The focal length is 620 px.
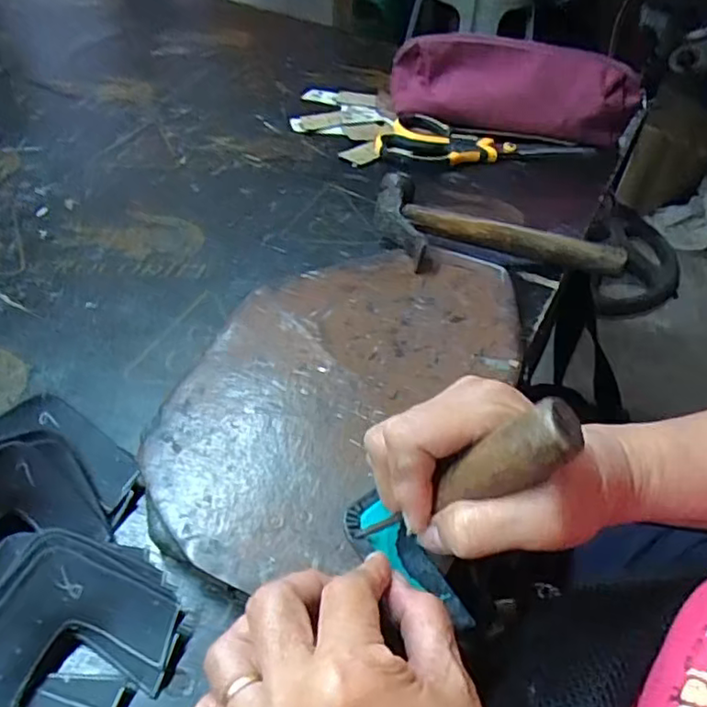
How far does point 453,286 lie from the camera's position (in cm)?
42.2

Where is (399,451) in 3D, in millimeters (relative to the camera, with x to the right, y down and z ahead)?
(18, 38, 245)

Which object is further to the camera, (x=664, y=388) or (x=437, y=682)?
(x=664, y=388)

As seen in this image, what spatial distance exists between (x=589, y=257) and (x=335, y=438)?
24.6 cm

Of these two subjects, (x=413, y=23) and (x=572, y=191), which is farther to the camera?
(x=413, y=23)

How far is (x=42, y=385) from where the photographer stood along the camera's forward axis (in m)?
0.375

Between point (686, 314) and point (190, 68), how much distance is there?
1311 millimetres

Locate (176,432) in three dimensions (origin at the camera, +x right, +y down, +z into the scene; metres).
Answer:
(-0.094, 0.042, 0.331)

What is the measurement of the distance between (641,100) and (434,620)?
543 millimetres

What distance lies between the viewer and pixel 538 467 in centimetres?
23.1

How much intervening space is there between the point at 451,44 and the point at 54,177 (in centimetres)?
37.6

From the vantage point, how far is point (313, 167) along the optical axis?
0.559 m

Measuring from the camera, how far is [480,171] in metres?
0.561

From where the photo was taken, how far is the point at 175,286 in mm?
439

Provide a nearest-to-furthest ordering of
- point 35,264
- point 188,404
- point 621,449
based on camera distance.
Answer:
1. point 621,449
2. point 188,404
3. point 35,264

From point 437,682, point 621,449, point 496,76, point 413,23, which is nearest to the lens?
point 437,682

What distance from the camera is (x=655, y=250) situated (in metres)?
1.644

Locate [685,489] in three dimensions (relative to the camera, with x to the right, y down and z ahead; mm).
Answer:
(148, 61, 278)

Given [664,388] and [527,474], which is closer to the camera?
[527,474]

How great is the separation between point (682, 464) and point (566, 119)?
0.403 metres

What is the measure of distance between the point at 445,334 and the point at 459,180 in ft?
0.725

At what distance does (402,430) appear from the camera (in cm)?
24.5

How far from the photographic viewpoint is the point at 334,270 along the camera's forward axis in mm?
429
